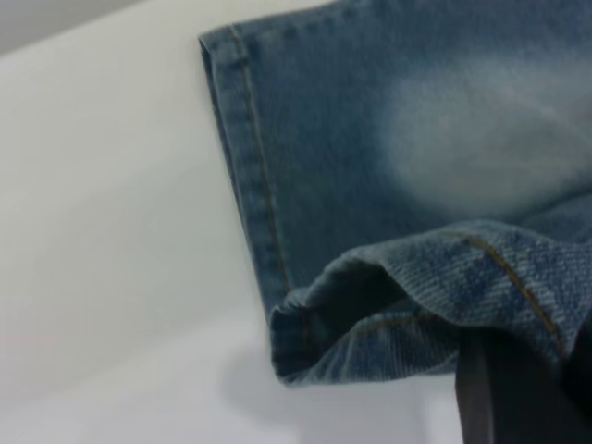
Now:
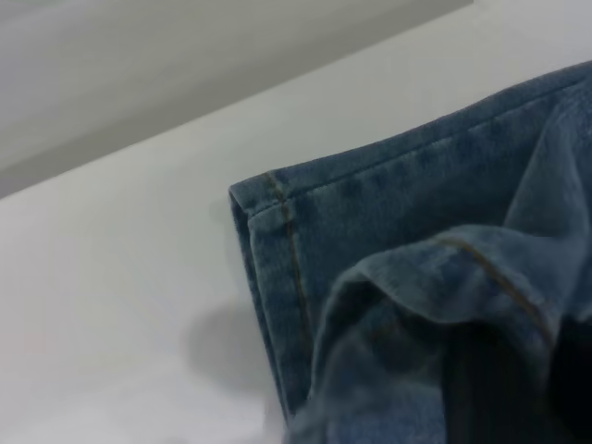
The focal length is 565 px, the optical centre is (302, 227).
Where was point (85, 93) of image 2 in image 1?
out of view
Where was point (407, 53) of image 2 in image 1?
out of view
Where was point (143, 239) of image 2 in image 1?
[155, 84]
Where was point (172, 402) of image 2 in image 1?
[174, 194]
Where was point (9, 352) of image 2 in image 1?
[54, 158]
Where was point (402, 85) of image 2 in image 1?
out of view
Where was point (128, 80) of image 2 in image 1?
out of view
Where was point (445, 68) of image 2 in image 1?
out of view
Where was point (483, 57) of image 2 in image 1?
out of view
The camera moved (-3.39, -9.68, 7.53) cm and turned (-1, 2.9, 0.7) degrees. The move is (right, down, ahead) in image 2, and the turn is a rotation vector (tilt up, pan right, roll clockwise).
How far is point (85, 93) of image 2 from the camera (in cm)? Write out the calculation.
Same point in image 1: out of view, so can't triangulate
Depth ~ 29.3 cm
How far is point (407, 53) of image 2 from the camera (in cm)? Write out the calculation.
Same point in image 1: out of view, so can't triangulate
Depth ~ 30.4 cm
